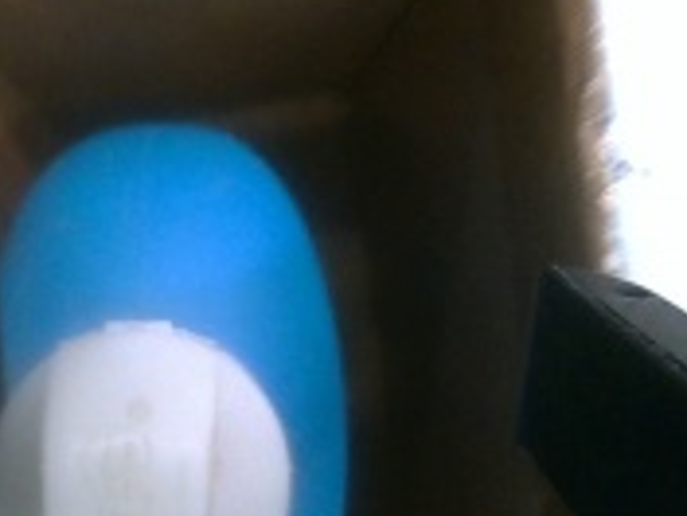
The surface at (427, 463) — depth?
Estimated at 240 mm.
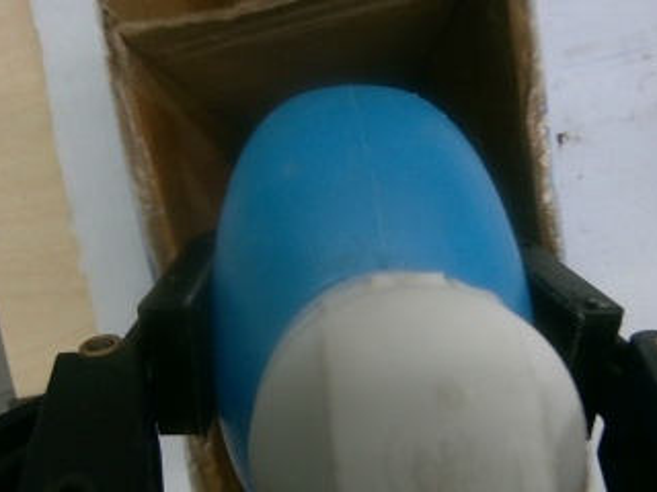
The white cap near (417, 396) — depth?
Estimated at 53 mm.
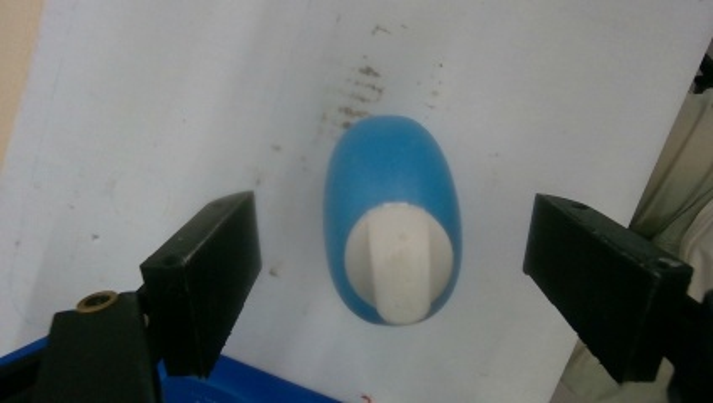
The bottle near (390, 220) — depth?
Estimated at 109 mm.
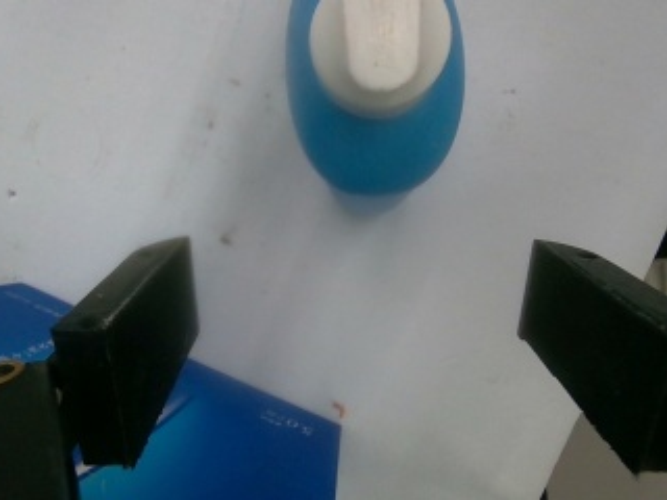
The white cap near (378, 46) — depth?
Estimated at 96 mm.
